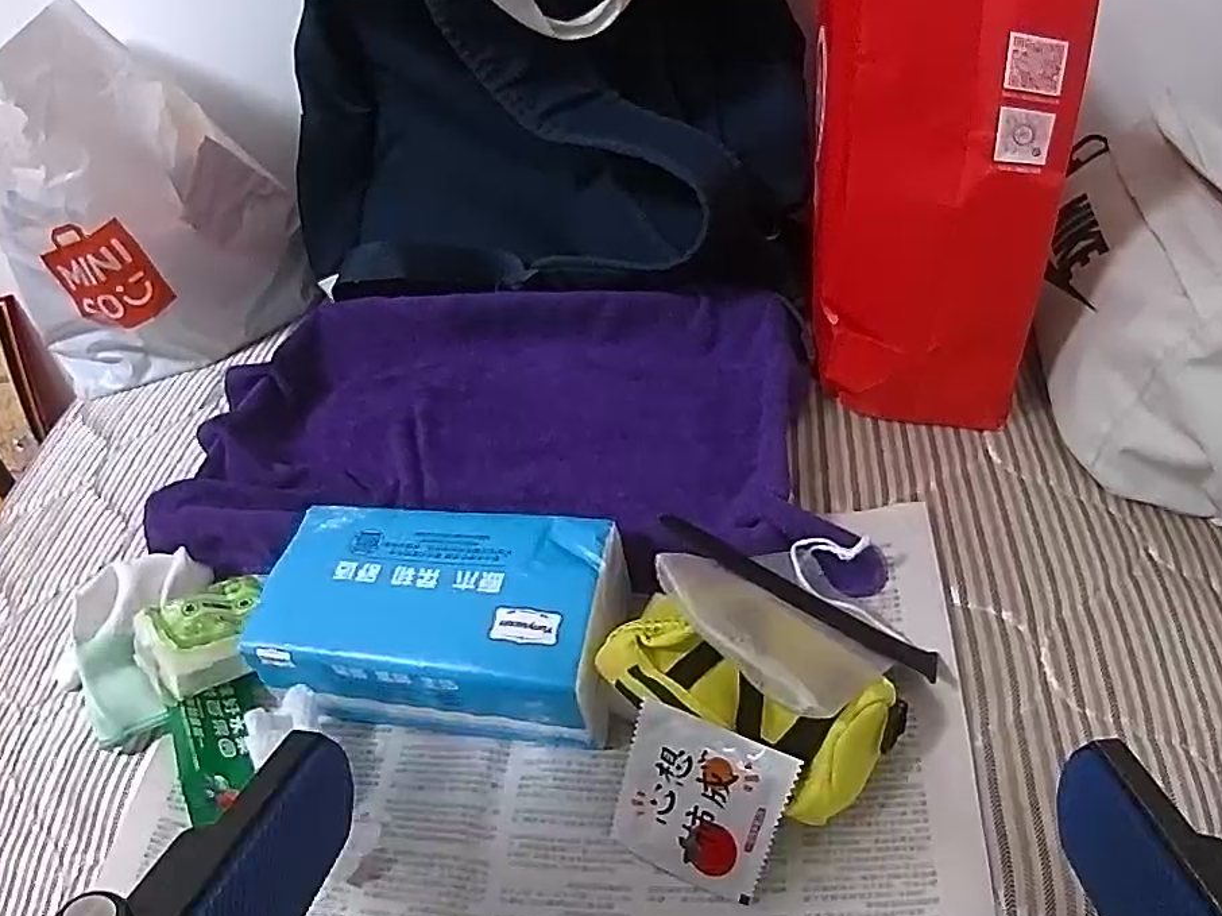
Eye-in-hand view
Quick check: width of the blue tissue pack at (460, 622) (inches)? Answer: 3.7 in
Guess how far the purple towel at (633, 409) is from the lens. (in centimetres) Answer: 48.2 cm
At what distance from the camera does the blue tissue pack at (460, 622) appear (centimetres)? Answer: 31.3 cm
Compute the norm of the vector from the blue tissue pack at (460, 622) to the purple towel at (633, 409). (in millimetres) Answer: 204 mm
